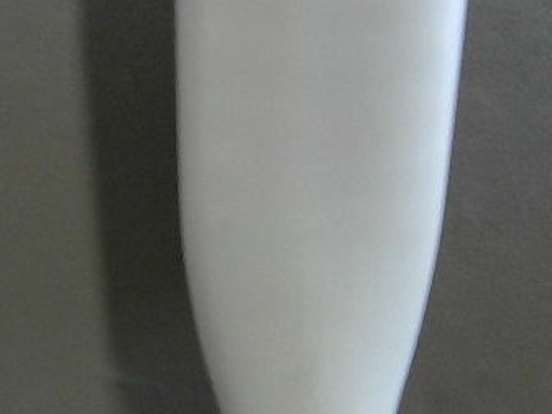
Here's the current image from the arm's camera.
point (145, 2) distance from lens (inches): 6.2
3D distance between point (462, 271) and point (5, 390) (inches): 4.0
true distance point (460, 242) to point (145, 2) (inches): 3.3
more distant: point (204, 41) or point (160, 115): point (160, 115)
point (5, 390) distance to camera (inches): 6.5
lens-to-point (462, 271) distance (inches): 6.6
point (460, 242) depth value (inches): 6.6
